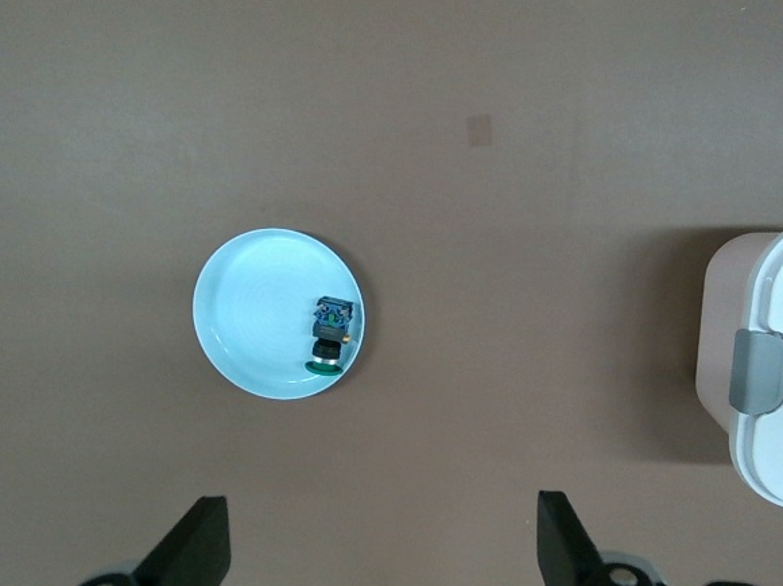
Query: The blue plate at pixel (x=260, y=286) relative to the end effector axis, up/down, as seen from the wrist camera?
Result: up 4.7 centimetres
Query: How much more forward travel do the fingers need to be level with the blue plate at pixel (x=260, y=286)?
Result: around 40.1 centimetres
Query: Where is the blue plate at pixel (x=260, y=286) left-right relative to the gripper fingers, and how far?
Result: left 16.1 centimetres
